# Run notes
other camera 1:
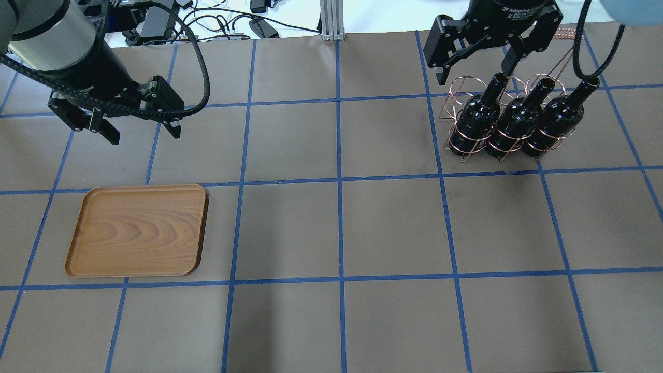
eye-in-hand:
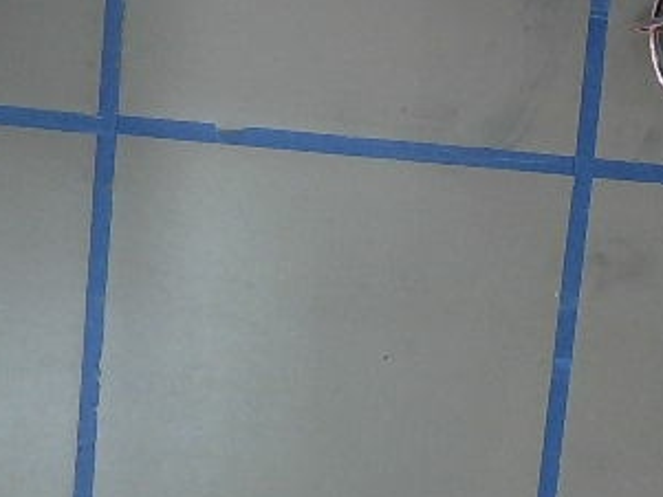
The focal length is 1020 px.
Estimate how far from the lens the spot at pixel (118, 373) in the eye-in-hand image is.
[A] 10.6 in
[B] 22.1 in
[B] 22.1 in
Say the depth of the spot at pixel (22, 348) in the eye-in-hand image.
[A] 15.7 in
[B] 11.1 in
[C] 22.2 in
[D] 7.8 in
[C] 22.2 in
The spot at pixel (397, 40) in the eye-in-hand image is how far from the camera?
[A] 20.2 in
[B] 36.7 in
[A] 20.2 in
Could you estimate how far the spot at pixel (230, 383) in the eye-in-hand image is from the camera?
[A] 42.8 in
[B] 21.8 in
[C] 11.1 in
[B] 21.8 in
